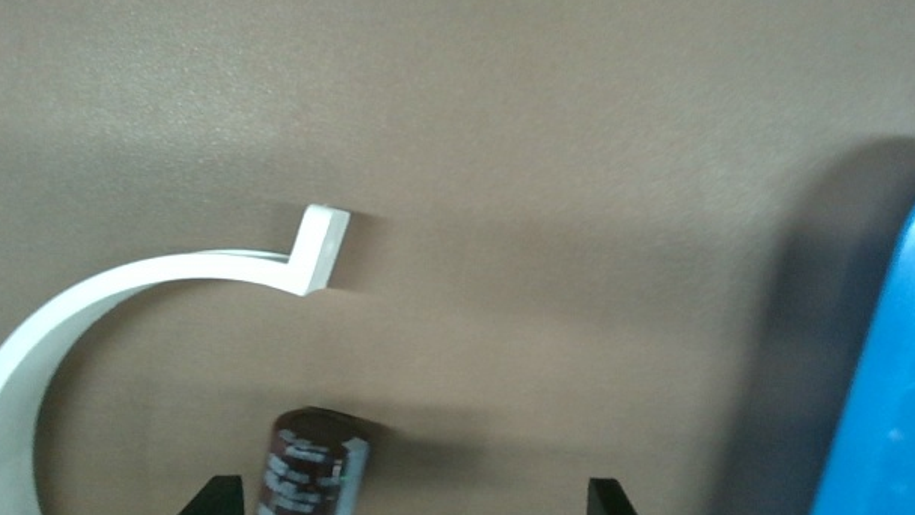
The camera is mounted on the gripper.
1. Is a rightward move in the image the correct choice for getting from the white curved strip to the dark brown electrolytic capacitor?
Yes
2. If a person described the dark brown electrolytic capacitor as being to the left of the white curved strip here, did they get it right?
No
